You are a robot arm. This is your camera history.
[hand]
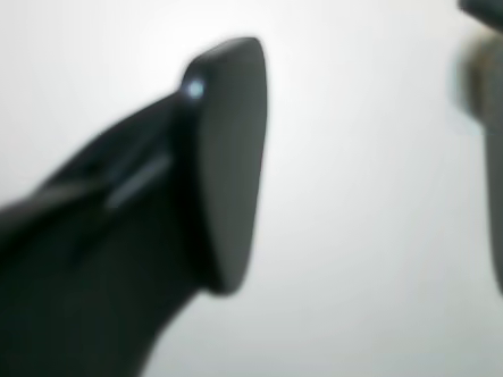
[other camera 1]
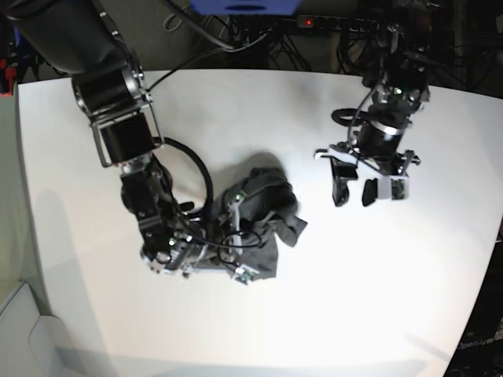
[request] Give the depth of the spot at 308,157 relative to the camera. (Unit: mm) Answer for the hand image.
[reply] Close to 234 mm.
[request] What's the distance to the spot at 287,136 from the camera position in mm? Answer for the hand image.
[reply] Somewhere near 238 mm.
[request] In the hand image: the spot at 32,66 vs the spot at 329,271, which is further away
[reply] The spot at 32,66 is further.
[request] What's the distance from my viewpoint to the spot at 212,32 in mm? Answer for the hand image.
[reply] It's 256 mm away.
